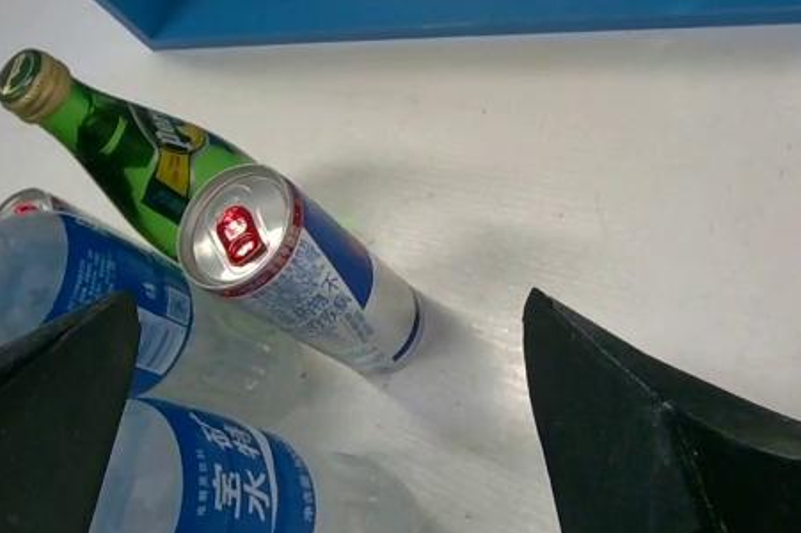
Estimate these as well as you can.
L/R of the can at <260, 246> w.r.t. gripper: Left.
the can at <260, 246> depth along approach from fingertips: 7.3cm.
